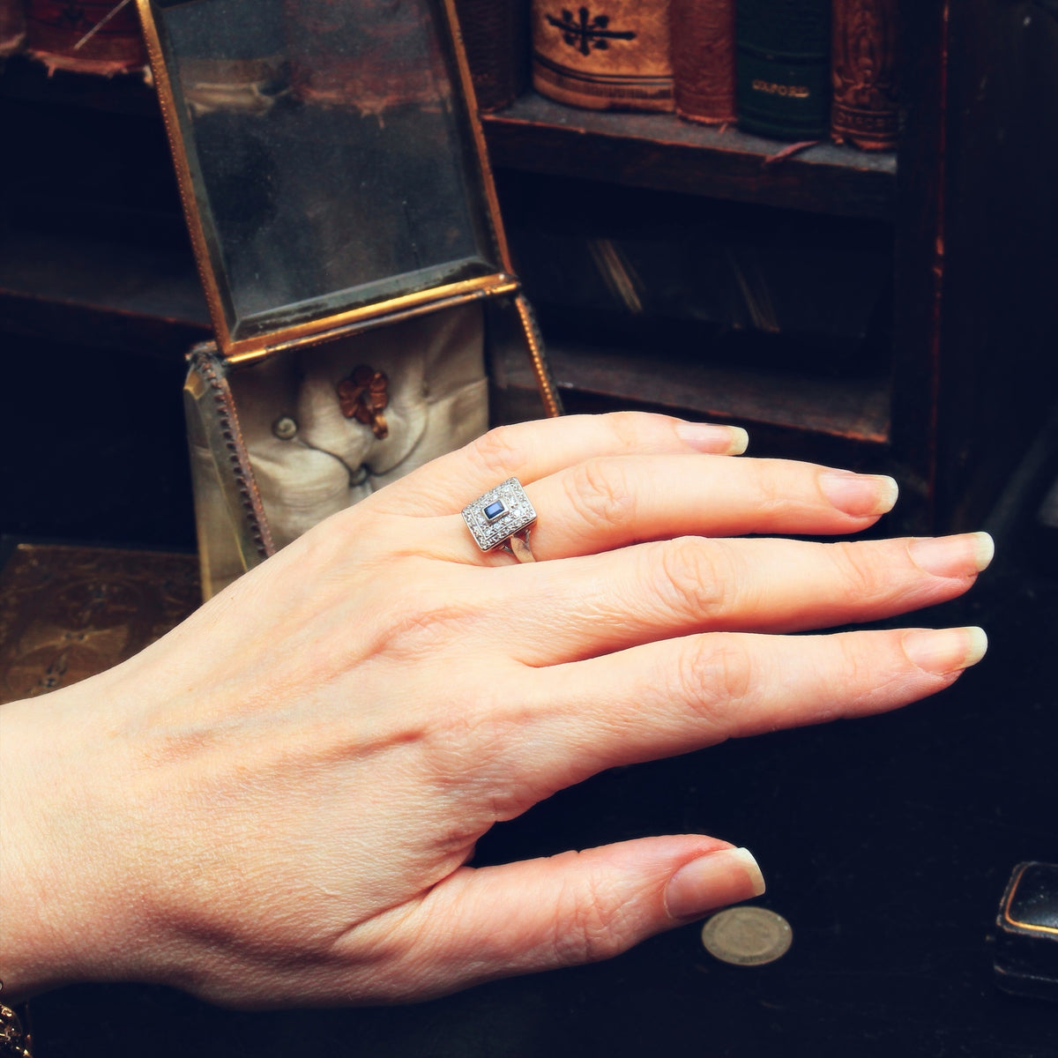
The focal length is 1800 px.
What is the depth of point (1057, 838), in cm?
38.4
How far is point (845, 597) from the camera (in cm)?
32.6
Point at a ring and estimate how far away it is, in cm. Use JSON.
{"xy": [502, 519], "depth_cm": 33.8}
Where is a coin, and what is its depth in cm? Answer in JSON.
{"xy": [747, 936], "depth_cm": 37.8}
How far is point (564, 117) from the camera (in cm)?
43.4
